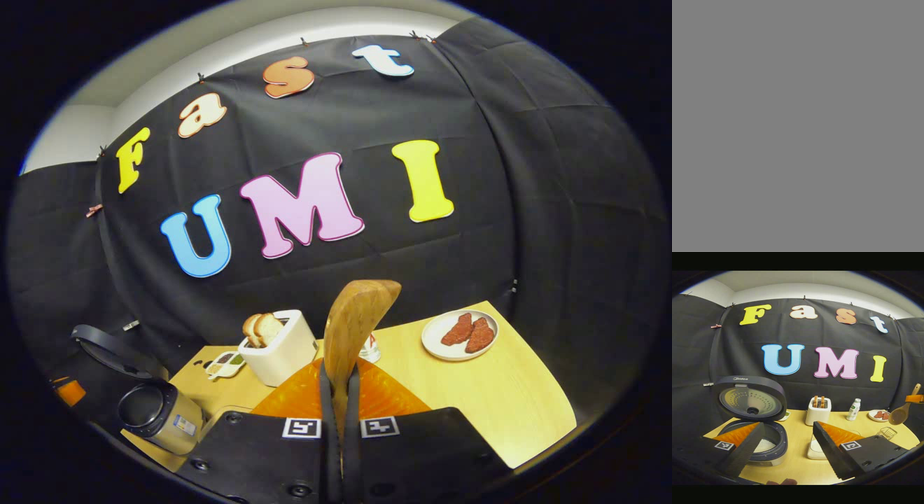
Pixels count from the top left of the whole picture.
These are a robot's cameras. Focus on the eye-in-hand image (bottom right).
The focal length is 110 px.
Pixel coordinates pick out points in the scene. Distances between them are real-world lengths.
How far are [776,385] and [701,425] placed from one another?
1072 millimetres

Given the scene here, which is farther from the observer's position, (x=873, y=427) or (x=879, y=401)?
(x=879, y=401)

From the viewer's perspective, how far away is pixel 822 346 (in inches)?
33.06

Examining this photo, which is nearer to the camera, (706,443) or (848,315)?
(706,443)

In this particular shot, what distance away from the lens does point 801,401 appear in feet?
3.008

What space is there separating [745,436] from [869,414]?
92.3cm

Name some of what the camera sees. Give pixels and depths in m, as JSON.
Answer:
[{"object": "rice cooker", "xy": [763, 443], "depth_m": 0.401}, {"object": "toaster", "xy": [818, 411], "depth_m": 0.596}]

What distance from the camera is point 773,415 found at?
0.382 meters

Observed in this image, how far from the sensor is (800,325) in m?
0.820

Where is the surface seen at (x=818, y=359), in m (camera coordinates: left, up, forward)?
(-0.162, 0.170, 0.856)

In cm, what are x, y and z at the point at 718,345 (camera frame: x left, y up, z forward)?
(75.4, 36.8, 82.6)

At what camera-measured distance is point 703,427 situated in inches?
27.24

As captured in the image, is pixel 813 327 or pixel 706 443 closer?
pixel 706 443

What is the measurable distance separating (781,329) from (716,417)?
1.200 metres

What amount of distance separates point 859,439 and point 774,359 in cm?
86.1

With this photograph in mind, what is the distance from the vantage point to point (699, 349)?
2.162ft

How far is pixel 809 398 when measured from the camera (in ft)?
2.983

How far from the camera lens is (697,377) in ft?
2.227
